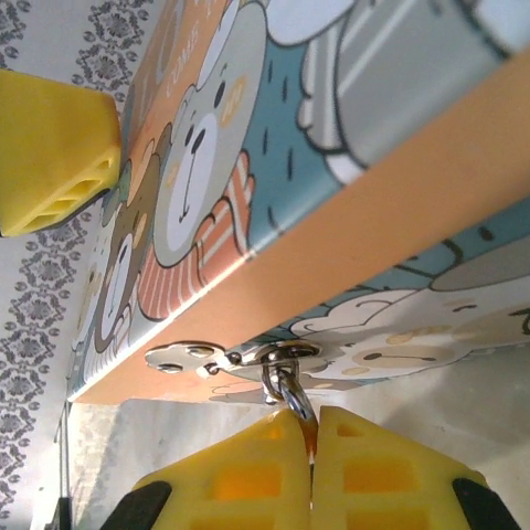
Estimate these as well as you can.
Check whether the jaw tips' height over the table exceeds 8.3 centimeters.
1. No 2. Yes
1
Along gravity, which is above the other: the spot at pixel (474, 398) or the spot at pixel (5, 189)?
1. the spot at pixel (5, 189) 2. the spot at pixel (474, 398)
1
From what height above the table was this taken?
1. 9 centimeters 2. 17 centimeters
1
